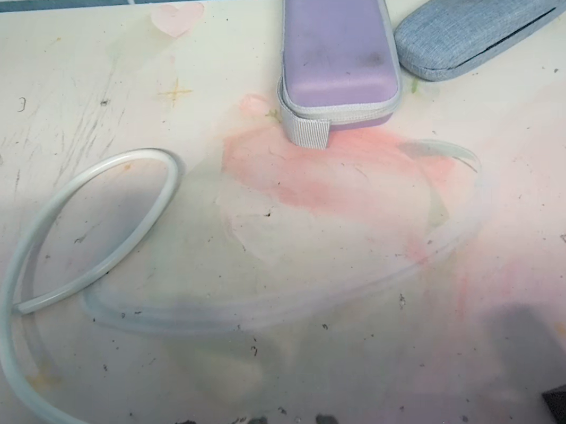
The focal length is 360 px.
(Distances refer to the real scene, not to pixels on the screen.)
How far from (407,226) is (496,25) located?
0.159 m

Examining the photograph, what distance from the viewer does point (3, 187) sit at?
0.859 feet

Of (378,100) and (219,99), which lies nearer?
(378,100)

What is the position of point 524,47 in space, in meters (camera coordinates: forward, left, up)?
(0.283, -0.187, 0.118)

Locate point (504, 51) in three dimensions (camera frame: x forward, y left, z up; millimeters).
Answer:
(283, -172, 116)

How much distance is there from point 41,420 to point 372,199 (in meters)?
0.223

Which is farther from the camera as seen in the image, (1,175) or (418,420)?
(1,175)

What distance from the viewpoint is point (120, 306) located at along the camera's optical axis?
21.3cm

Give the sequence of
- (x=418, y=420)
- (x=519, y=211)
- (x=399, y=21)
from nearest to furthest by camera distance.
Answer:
(x=418, y=420), (x=519, y=211), (x=399, y=21)

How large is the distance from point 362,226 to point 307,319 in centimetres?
6.5

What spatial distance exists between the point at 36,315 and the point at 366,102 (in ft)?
0.798

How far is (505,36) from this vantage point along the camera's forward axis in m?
0.268

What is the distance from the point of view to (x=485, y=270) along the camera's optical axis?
0.205 meters

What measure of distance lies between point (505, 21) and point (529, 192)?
0.122 meters

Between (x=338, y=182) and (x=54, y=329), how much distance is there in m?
0.194

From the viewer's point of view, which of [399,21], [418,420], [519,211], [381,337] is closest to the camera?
[418,420]

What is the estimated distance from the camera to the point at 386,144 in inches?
9.89

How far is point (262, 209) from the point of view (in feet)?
0.773

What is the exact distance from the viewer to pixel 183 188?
24.9 cm

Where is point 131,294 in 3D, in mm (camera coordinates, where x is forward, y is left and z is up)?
(216, 92, -47)

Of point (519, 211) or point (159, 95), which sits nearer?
point (519, 211)

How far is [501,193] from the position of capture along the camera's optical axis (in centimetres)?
22.7

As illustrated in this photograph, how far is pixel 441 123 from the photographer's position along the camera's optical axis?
0.256m
